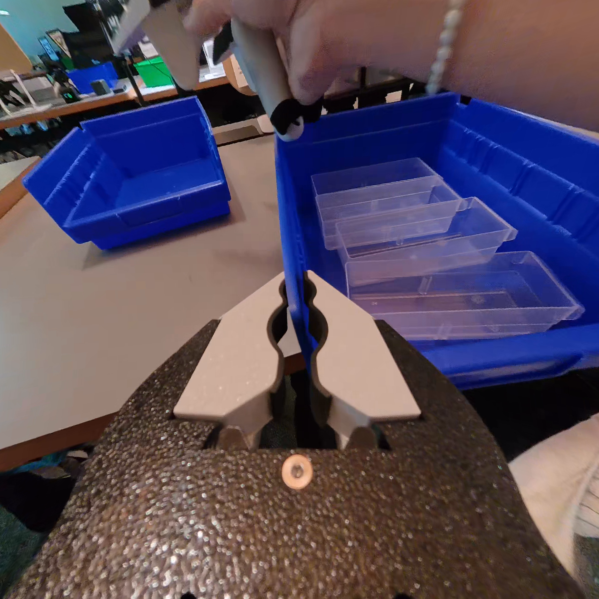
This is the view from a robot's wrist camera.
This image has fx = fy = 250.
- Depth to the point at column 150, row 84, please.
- Estimated at 1485mm.
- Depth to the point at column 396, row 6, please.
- Estimated at 134mm.
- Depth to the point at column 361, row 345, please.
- Estimated at 85mm.
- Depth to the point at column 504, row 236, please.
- Estimated at 218mm.
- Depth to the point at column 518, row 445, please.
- Estimated at 183mm.
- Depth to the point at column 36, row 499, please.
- Estimated at 362mm.
